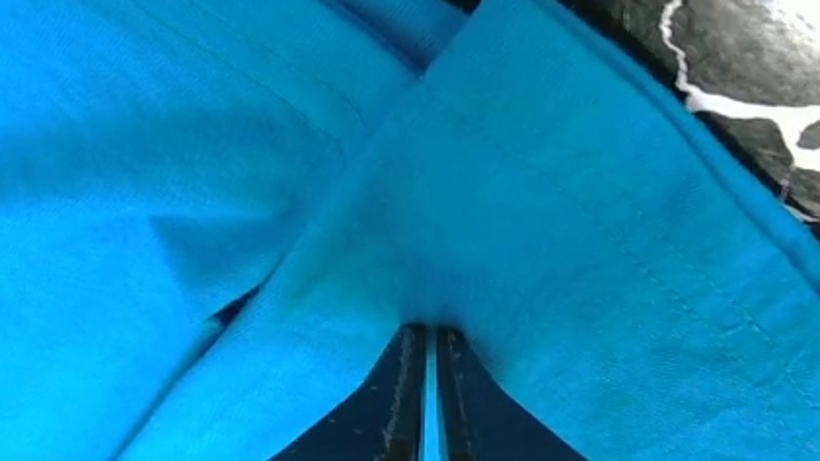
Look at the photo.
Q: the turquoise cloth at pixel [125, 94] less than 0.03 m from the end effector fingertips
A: no
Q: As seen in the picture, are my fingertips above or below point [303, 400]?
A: above
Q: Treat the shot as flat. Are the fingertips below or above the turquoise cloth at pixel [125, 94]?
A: below
